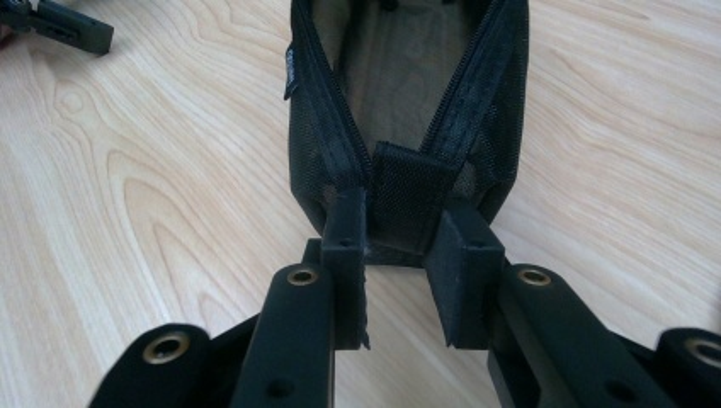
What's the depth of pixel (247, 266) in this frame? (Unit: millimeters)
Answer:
164 mm
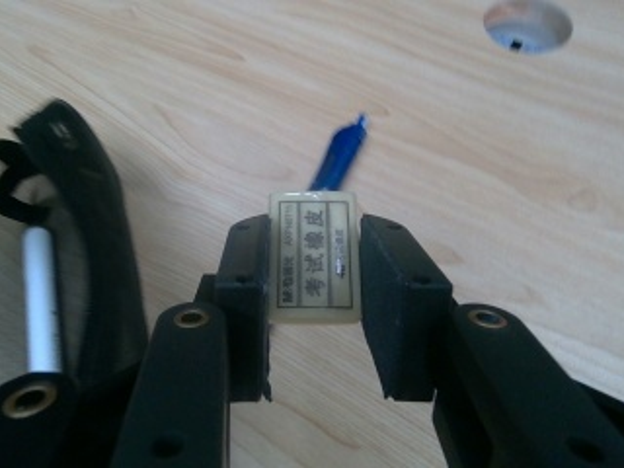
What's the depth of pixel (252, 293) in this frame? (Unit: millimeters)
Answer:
75 mm
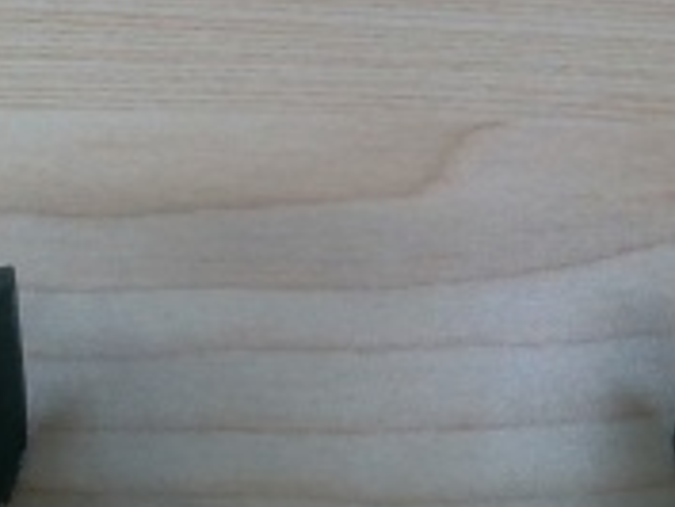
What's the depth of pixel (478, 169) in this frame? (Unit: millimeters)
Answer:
125 mm
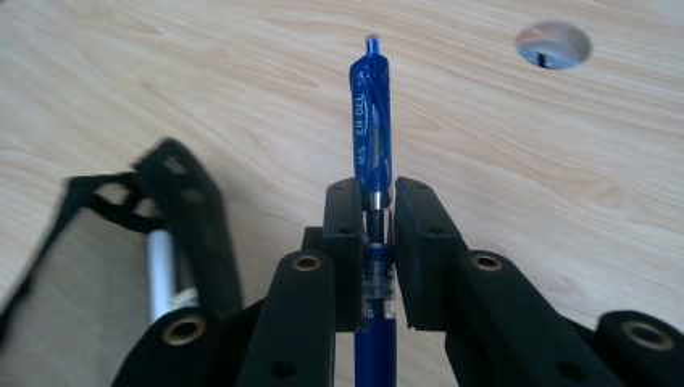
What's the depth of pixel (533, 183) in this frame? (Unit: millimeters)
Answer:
207 mm
